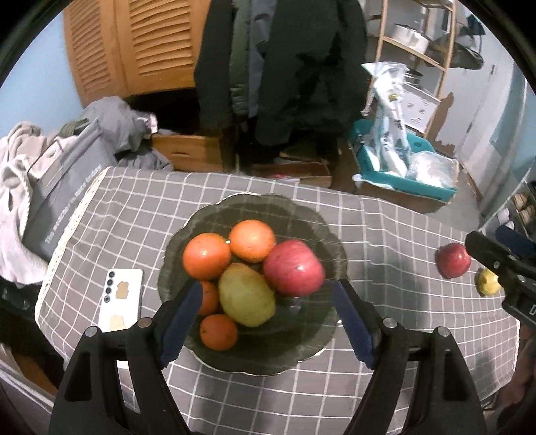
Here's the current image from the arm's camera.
Side to side, the width of the red apple is about 6 cm.
The white phone located at [120, 299] lies at a distance from the yellow-green fruit located at [246, 294] of about 20 cm.
